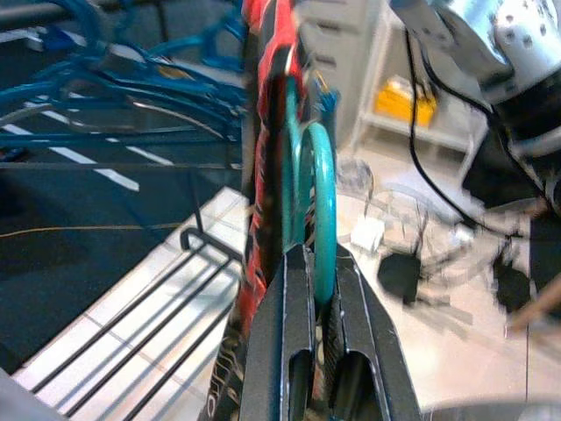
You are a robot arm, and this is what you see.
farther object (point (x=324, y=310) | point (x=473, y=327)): Point (x=473, y=327)
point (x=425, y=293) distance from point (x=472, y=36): 1.09 m
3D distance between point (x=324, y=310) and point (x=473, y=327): 1.22 m
